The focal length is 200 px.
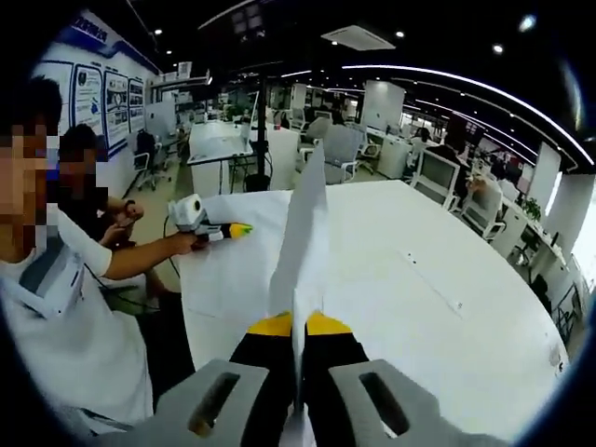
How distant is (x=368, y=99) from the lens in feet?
15.86

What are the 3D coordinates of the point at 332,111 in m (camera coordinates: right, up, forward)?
(0.742, 2.477, 3.669)

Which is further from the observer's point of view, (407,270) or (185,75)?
(185,75)

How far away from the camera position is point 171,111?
124.17 inches

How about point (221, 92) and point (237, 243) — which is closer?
point (237, 243)

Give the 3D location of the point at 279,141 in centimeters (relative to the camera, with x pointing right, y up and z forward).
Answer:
(-20.7, 94.7, 203.5)

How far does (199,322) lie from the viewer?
1.000 ft

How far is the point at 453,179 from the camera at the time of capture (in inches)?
53.40

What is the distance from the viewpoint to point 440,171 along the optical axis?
1.47 meters

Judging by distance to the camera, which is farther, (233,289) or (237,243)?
(237,243)

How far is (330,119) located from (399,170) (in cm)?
164.5

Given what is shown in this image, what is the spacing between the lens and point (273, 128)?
7.065ft

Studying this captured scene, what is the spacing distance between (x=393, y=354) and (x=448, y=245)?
516 millimetres

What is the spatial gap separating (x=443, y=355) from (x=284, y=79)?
656.7cm

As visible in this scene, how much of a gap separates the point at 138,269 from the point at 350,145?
7.137 feet

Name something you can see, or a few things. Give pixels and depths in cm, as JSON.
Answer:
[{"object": "table", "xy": [446, 279], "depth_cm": 44.0}]

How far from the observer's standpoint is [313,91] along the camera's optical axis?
15.900ft

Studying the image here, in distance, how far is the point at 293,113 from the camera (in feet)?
15.89
